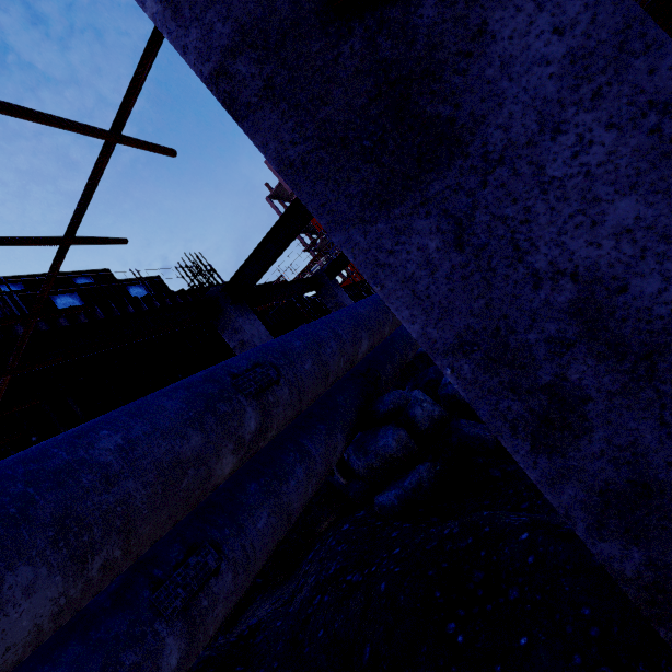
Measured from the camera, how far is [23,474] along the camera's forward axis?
1.31 m

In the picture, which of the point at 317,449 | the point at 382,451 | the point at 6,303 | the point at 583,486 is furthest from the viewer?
the point at 6,303

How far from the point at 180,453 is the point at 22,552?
0.63m

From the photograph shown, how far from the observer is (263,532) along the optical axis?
7.93 ft

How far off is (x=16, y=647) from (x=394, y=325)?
467cm

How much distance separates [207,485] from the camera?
6.14 ft

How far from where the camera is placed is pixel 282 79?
769mm

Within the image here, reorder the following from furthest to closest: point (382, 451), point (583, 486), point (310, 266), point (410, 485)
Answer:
point (310, 266), point (382, 451), point (410, 485), point (583, 486)

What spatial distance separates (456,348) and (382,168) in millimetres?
414

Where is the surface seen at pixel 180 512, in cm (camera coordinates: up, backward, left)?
(-87, -173, 77)

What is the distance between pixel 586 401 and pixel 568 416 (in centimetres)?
4

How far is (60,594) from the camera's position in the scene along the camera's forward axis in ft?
4.04

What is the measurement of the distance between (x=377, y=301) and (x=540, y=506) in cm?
314

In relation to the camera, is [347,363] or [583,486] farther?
[347,363]

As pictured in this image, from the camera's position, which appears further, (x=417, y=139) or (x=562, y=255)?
(x=417, y=139)

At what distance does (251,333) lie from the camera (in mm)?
7456

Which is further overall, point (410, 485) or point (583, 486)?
point (410, 485)

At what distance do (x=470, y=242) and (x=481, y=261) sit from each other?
0.04 meters

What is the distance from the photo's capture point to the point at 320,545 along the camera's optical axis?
3.30 metres

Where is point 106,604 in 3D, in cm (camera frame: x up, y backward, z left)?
(-132, -173, 112)

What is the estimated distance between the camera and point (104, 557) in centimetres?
137

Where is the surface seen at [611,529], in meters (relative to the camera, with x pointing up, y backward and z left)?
(-0.40, -0.72, -0.57)

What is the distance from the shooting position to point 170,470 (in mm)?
1652
